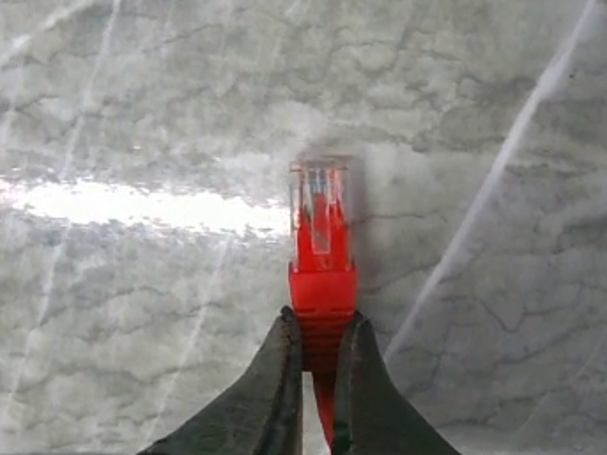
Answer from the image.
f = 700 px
Q1. What distance separates the spot at pixel [266, 220] from the camera, in centimeters? Round it.
A1. The spot at pixel [266, 220] has a depth from the camera of 15cm.

Q2. Camera distance of the spot at pixel [531, 211], in centimeters? Round it.
A2. The scene depth at the spot at pixel [531, 211] is 14cm.

Q3. Tell me the distance from the viewpoint to the spot at pixel [437, 238]. Report lengths in centimeters. Round it.
A3. In camera coordinates, the spot at pixel [437, 238] has a depth of 14cm.

